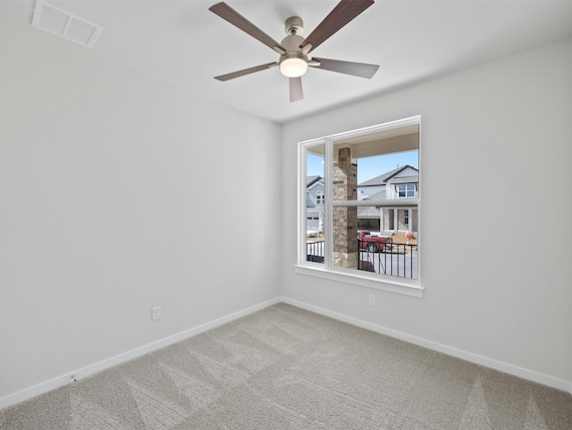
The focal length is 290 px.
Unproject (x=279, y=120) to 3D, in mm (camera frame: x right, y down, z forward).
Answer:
(-83, -1292, 3918)

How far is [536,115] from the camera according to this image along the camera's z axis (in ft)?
7.29

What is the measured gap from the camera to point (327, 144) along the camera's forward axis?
3.70 metres

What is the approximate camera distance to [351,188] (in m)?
3.58

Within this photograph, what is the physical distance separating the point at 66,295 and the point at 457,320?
329cm

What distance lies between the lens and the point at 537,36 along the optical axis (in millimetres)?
2076

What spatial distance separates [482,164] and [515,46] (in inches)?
35.1

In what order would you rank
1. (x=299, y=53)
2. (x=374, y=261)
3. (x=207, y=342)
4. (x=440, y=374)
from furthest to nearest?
(x=374, y=261), (x=207, y=342), (x=440, y=374), (x=299, y=53)

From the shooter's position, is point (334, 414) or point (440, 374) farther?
point (440, 374)

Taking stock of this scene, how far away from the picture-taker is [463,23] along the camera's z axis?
1927 mm

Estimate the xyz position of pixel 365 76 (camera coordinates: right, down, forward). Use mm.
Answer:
(561, -981, 2033)

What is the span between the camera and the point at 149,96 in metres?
2.64

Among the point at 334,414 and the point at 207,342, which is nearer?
the point at 334,414

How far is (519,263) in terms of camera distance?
7.56 feet

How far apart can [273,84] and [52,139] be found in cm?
189

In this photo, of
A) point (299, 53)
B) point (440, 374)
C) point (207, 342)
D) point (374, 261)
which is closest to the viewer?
point (299, 53)

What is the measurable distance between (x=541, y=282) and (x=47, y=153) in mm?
3824

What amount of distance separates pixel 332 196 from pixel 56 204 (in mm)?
2837

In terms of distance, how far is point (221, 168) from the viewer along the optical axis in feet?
10.8

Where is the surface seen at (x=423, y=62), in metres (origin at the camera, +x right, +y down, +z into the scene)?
(1.16, -1.28, 2.42)

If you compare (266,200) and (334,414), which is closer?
(334,414)

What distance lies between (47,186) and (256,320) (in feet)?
7.95

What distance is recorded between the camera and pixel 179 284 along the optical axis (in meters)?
2.91
